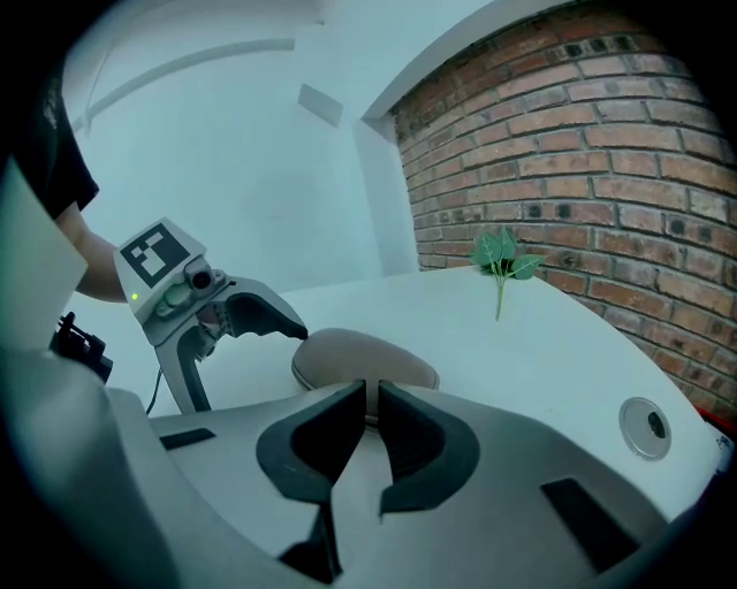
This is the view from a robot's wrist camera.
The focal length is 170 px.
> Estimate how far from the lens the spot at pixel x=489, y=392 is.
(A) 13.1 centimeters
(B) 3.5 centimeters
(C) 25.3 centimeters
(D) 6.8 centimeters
A
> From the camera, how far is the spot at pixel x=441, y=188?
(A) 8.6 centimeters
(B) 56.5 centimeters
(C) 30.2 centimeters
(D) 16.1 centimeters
B
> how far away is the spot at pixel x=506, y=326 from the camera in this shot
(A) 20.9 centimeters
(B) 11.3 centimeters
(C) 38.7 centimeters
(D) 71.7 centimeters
A
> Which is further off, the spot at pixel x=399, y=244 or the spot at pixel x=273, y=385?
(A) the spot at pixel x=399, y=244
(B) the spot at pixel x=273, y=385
A
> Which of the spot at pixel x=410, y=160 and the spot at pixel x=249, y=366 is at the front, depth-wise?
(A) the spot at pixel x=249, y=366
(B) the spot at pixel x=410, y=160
A
